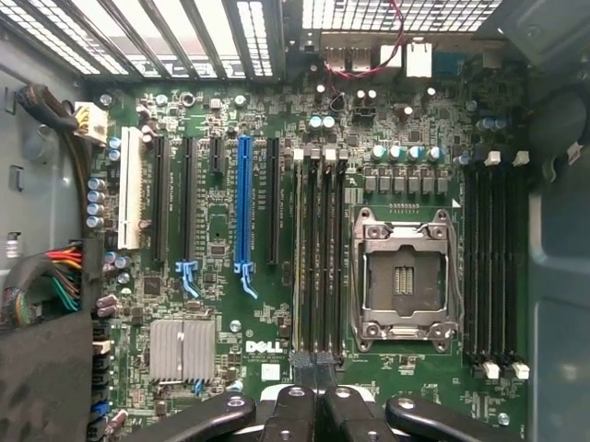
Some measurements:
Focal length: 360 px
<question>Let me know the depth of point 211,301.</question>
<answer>26.4 cm</answer>
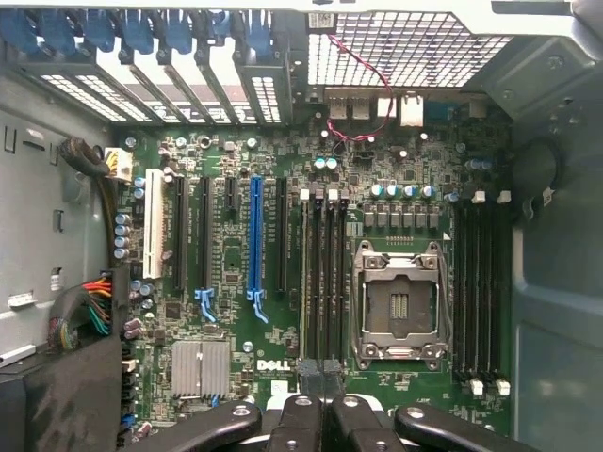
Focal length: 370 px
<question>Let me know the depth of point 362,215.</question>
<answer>30.2 cm</answer>
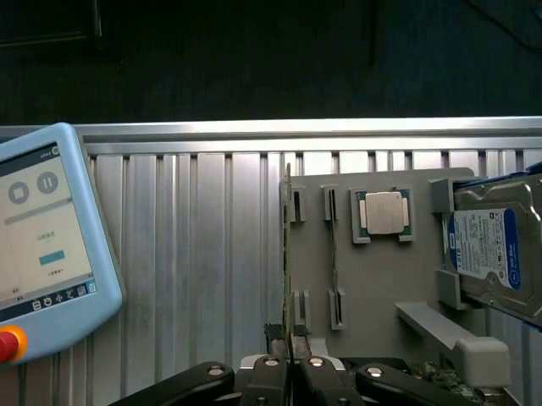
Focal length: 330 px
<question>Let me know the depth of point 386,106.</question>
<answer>122.9 cm</answer>
